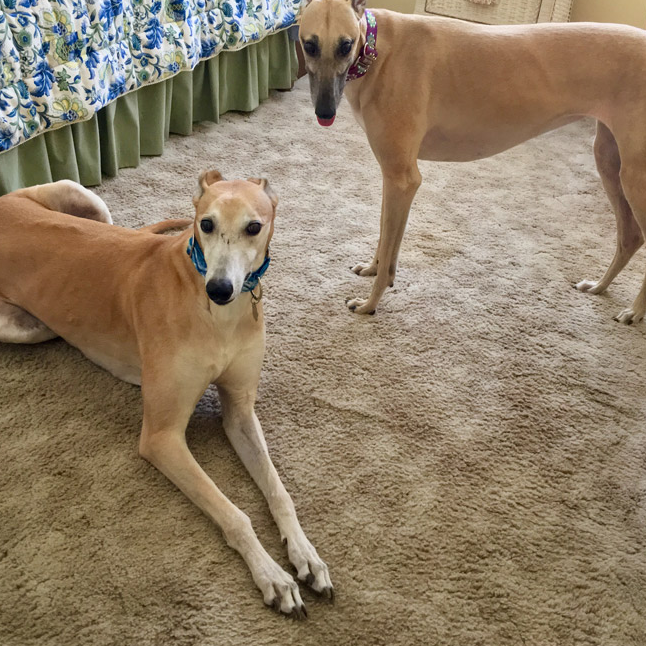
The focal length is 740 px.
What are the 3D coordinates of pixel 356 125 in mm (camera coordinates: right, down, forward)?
(161, -950, 3557)

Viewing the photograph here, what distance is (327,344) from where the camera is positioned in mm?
2117

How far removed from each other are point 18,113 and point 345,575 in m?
1.75

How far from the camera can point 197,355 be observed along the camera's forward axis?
5.05 feet

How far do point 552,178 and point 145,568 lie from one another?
2487 mm

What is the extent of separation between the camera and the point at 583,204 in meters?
3.02

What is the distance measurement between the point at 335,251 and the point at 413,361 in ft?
2.11

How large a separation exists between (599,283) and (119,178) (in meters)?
1.82

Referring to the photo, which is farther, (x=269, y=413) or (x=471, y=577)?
(x=269, y=413)

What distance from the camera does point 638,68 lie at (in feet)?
6.64

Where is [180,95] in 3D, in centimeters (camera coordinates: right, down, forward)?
(-61, -98, 319)

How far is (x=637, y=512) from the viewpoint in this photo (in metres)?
1.66

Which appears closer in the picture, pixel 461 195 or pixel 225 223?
pixel 225 223

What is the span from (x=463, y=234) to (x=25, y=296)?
5.15 ft

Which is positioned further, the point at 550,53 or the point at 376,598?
the point at 550,53

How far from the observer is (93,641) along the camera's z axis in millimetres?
1304

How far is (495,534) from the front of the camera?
61.9 inches

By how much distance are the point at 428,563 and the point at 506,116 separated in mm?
1309

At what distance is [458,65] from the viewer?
2107 mm

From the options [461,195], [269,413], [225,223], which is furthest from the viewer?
[461,195]

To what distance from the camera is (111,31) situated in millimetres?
2645

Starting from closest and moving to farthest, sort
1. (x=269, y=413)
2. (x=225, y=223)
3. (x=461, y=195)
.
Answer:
(x=225, y=223) < (x=269, y=413) < (x=461, y=195)

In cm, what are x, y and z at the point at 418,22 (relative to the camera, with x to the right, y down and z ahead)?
(28, -87, 212)
